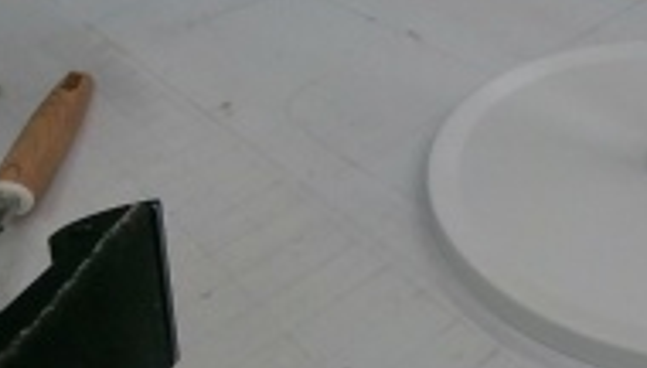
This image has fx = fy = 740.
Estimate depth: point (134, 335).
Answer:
3.4 in
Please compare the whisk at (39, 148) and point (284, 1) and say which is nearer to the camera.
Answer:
The whisk at (39, 148)
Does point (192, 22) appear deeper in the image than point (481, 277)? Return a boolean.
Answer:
True
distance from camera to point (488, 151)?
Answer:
12.4 in
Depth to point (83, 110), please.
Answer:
16.2 in
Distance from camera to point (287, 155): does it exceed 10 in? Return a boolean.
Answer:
True
